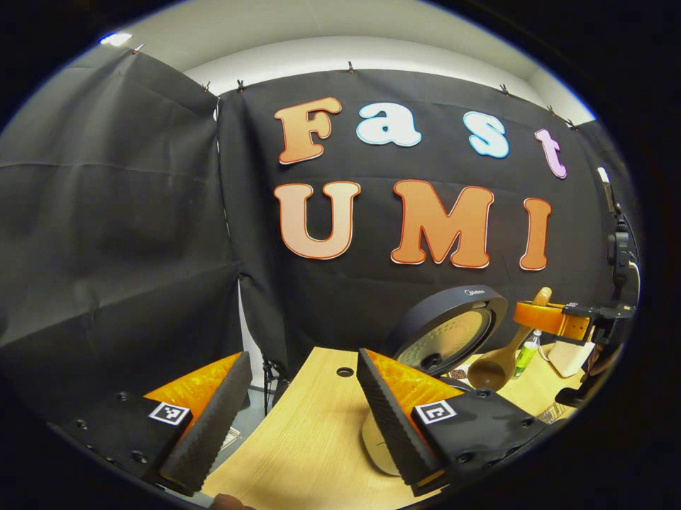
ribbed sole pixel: not visible
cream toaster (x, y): no cream toaster visible
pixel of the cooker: [449, 329]
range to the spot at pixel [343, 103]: 71.2 centimeters
